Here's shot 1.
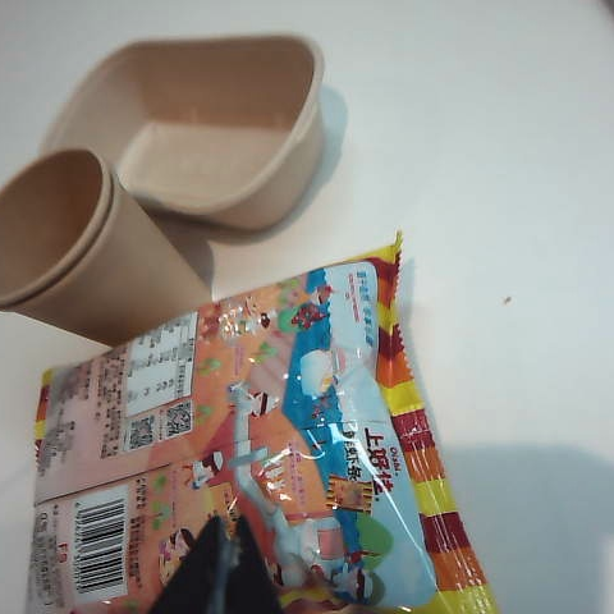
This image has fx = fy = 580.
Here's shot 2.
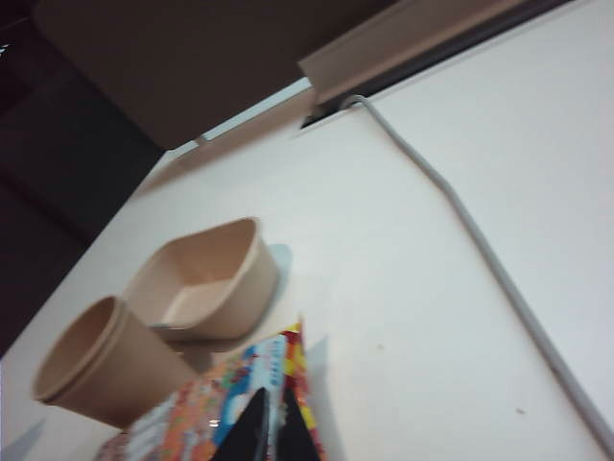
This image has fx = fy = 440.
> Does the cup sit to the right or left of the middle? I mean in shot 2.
left
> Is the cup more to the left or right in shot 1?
left
